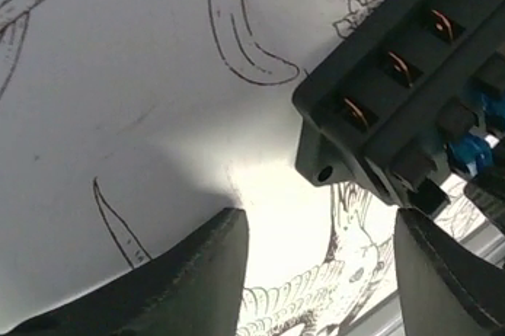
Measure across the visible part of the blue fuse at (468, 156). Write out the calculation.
True size ≈ 1.1 cm
Edge pixels: (451, 165), (489, 146)
Size in pixels = √((489 - 451)² + (165 - 146)²) = 42 px
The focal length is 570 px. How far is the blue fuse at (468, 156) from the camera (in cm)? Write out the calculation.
Distance = focal length · true size / size in pixels = 570 · 1.1 / 42 = 14.9 cm
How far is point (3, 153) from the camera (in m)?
0.096
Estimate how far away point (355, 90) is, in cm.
13.6
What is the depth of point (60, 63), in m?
0.093
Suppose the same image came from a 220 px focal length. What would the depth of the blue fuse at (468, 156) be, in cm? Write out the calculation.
Distance = focal length · true size / size in pixels = 220 · 1.1 / 42 = 5.8 cm
